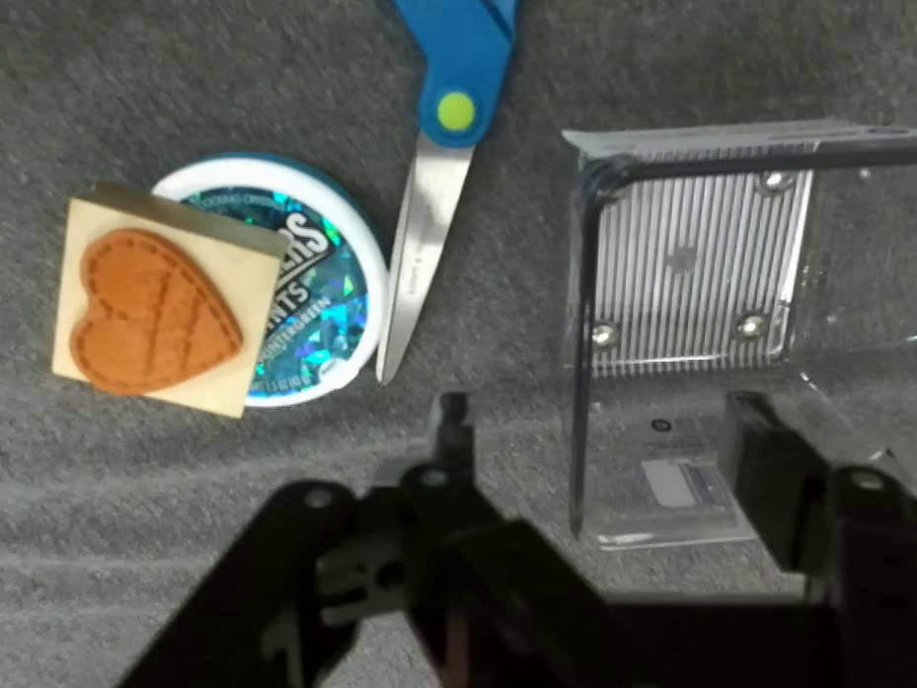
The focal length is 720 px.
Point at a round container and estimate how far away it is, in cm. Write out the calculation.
Location: (261, 189)
Edge pixels: (237, 154), (340, 387)
Span in the image = sqrt((340 - 237)^2 + (387 - 154)^2) = 255 px
True span: about 7.7 cm
Depth = focal length * true span / span in the image = 720 * 7.7 / 255 = 21.7 cm
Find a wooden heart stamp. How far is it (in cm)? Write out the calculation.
Location: (155, 334)
Edge pixels: (100, 237), (177, 383)
Span in the image = sqrt((177 - 100)^2 + (383 - 237)^2) = 165 px
True span: about 4.2 cm
Depth = focal length * true span / span in the image = 720 * 4.2 / 165 = 18.3 cm
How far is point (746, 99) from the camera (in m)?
0.21
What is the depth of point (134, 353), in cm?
19.1
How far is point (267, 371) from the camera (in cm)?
22.9
